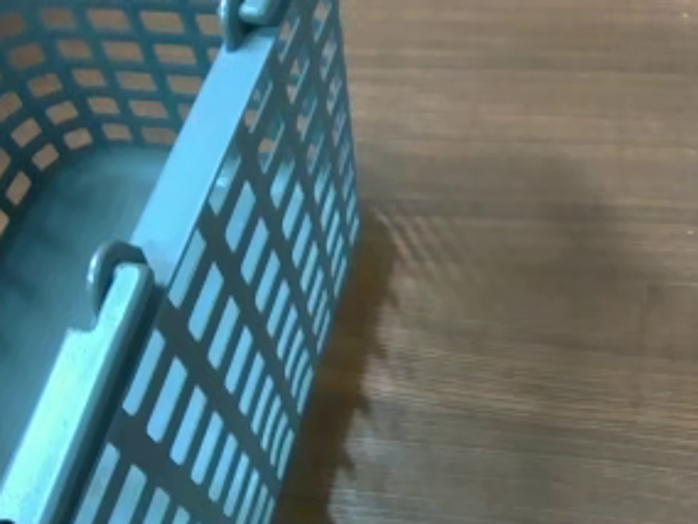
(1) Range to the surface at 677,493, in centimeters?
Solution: Its depth is about 40.8 cm.
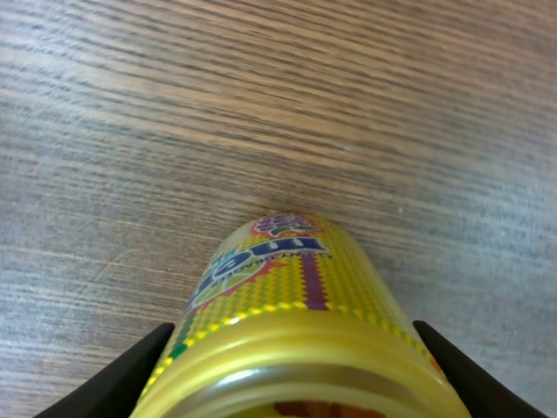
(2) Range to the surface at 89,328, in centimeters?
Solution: Its depth is about 13.2 cm.
